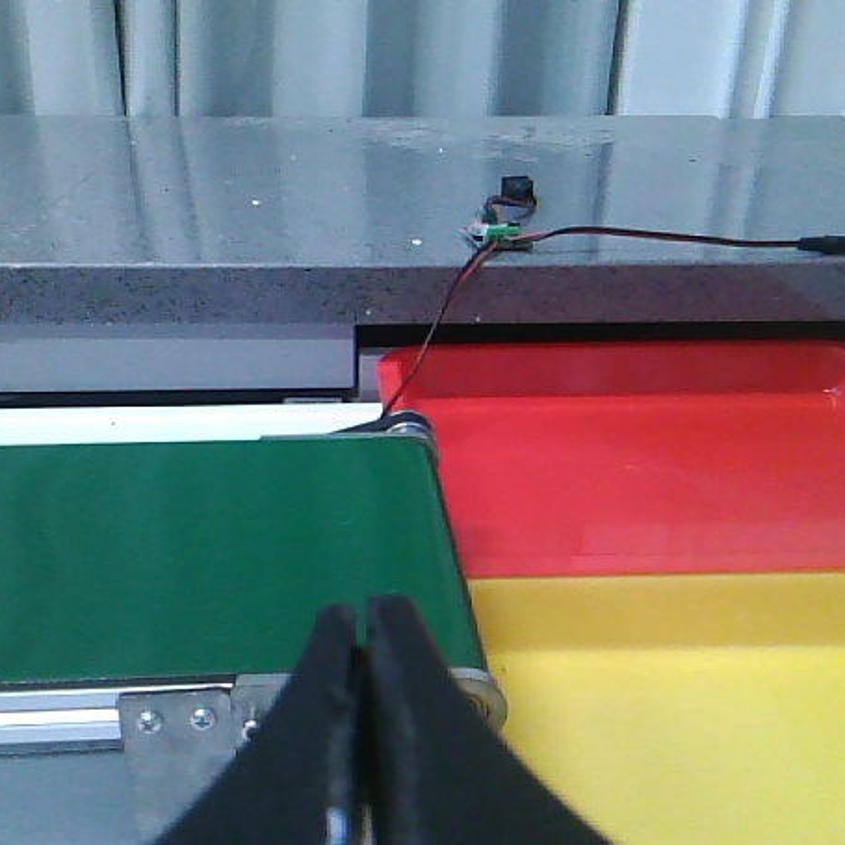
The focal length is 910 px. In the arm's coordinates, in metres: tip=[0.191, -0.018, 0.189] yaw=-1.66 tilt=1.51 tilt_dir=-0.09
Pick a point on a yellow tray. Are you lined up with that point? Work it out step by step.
Yellow tray: pixel (753, 728)
Going straight down, the gripper lands: below the picture
Offset right in the picture ~ 0.138 m
Offset up in the picture ~ 0.175 m
Picture right, in the arm's axes = (cos(yaw), sin(yaw)) = (cos(-1.66), sin(-1.66)) = (-0.089, -0.996)
Picture up, in the arm's axes = (-sin(yaw), cos(yaw)) = (0.996, -0.089)
Move = offset right * picture right + offset up * picture up = 0.138 * (-0.089, -0.996) + 0.175 * (0.996, -0.089) = (0.162, -0.153) m
Goal = tip + move = (0.191, -0.018) + (0.162, -0.153) = (0.353, -0.171) m
Length of the move = sqrt(0.162**2 + (-0.153)**2) = 0.223 m
Lined up (within 0.02 m)? 0.223 >= 0.02, so no
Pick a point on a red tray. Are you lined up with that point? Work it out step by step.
Red tray: pixel (598, 459)
Going straight down, the gripper lands: below the picture
Offset right in the picture ~ 0.131 m
Offset up in the picture ~ 0.386 m
Picture right, in the arm's axes = (cos(yaw), sin(yaw)) = (cos(-1.66), sin(-1.66)) = (-0.089, -0.996)
Picture up, in the arm's axes = (-sin(yaw), cos(yaw)) = (0.996, -0.089)
Move = offset right * picture right + offset up * picture up = 0.131 * (-0.089, -0.996) + 0.386 * (0.996, -0.089) = (0.373, -0.165) m
Goal = tip + move = (0.191, -0.018) + (0.373, -0.165) = (0.564, -0.183) m
Length of the move = sqrt(0.373**2 + (-0.165)**2) = 0.408 m
Lined up (within 0.02 m)? 0.408 >= 0.02, so no
